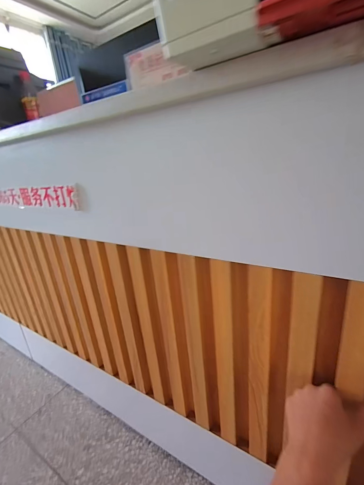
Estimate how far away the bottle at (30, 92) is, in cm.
90.4
